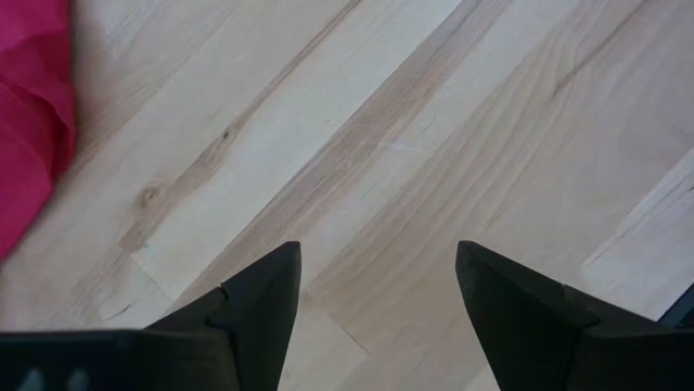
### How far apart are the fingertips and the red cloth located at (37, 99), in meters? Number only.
0.199

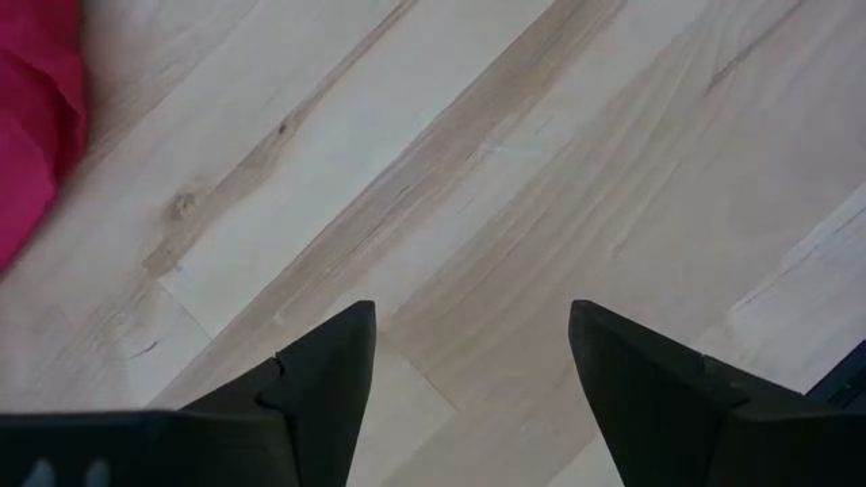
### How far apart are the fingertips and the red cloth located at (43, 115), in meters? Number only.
0.196

